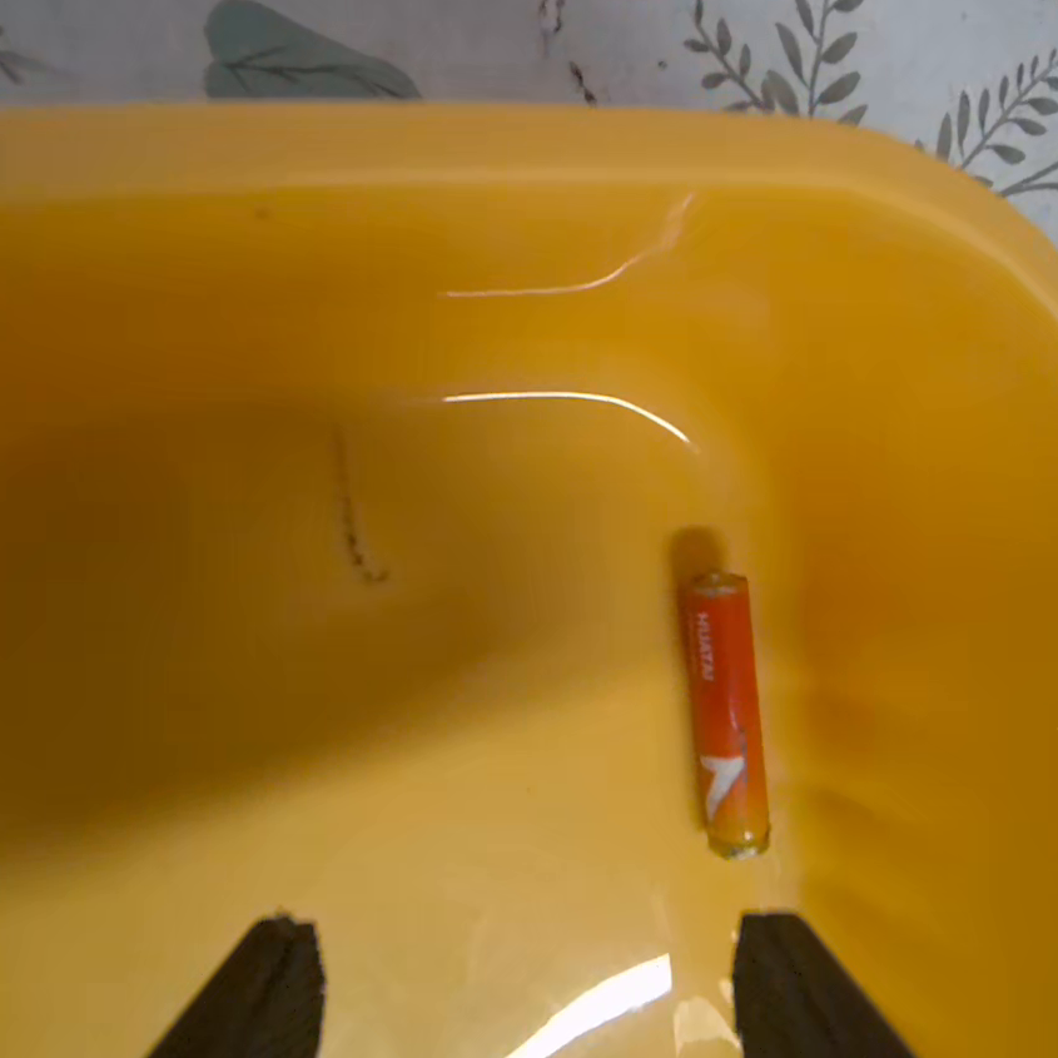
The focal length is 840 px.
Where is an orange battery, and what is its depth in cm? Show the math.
Location: (720, 651)
Edge pixels: (711, 572), (740, 856)
Apparent span = √((740 − 711)² + (856 − 572)²) = 285 px
True span ≈ 4.2 cm
Depth = focal length × true span ÷ apparent span = 840 × 4.2 ÷ 285 = 12.4 cm
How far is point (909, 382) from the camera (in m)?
0.105
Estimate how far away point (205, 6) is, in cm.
11.7
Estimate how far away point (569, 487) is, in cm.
12.9
